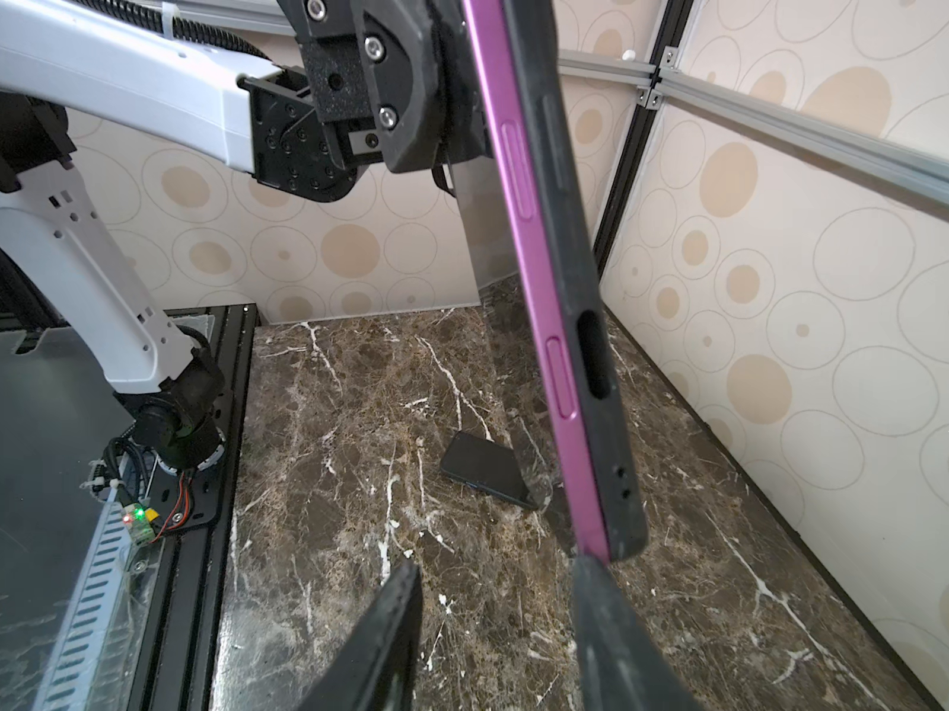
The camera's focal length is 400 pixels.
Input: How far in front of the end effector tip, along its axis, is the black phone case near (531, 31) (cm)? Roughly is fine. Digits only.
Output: 3
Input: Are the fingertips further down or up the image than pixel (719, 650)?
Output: up
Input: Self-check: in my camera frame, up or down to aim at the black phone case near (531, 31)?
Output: up
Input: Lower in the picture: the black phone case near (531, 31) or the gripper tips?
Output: the gripper tips
